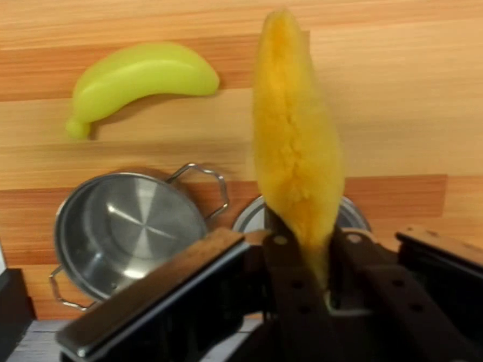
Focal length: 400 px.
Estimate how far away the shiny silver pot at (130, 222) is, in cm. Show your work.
Real span ≈ 12.0 cm
Opposite edges: (60, 261), (211, 170)
Span in pixels = sqrt((211 - 60)^2 + (261 - 170)^2) = 176 px
Distance = focal length * real span / span in pixels = 400 * 12.0 / 176 = 27.3 cm
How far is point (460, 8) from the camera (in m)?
0.22
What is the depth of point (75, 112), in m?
0.23
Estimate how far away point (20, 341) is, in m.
0.31
